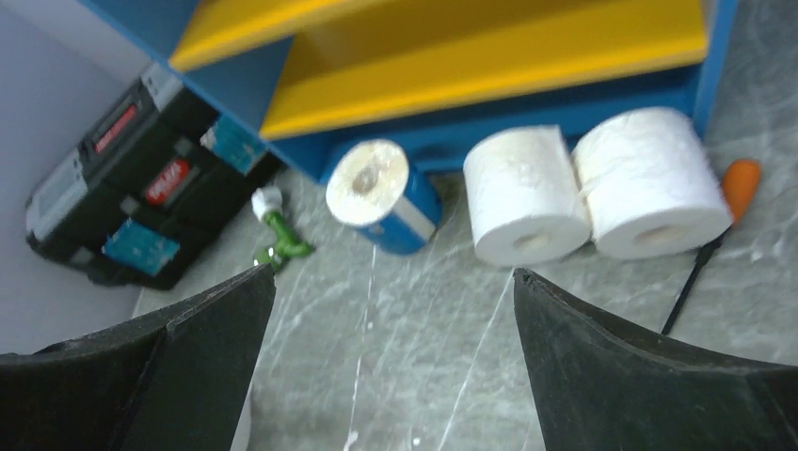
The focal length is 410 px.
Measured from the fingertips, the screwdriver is 383 mm away.
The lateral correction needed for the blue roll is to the left.
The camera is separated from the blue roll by 451 mm.
